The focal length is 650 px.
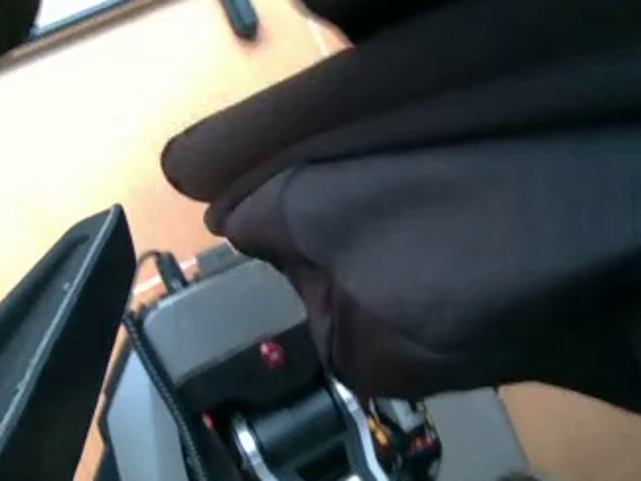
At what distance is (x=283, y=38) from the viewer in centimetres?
105.0

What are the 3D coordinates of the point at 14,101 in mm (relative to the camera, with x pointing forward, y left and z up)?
(933, 442, 201)

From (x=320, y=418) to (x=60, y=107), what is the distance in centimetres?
59.3

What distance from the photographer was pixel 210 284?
2.894ft

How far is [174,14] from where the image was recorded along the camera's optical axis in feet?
3.263

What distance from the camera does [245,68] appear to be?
3.388 ft

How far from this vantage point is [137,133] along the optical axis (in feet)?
3.242

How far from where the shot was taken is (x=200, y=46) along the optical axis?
1.009 metres

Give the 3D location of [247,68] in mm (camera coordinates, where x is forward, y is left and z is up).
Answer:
(1034, 117, 276)

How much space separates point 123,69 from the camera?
97.5 centimetres

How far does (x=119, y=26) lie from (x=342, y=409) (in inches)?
25.79

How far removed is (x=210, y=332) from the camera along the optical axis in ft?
2.894

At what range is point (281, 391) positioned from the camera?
915 mm

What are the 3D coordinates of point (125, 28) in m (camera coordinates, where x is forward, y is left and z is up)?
(0.974, 0.294, 0.320)
